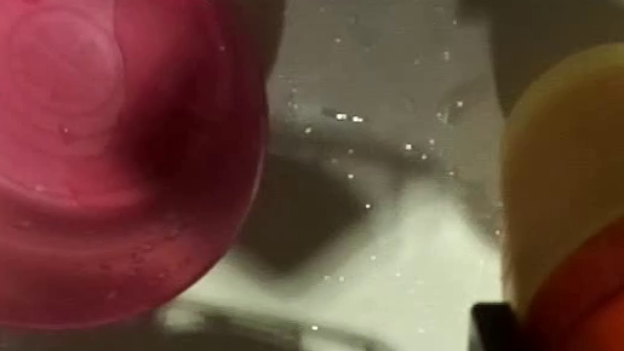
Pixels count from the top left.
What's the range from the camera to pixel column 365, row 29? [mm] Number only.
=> 251
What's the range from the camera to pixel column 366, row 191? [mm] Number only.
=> 268
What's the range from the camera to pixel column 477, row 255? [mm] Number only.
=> 273
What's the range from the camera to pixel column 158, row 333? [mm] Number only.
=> 287
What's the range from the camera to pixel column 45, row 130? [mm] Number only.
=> 262
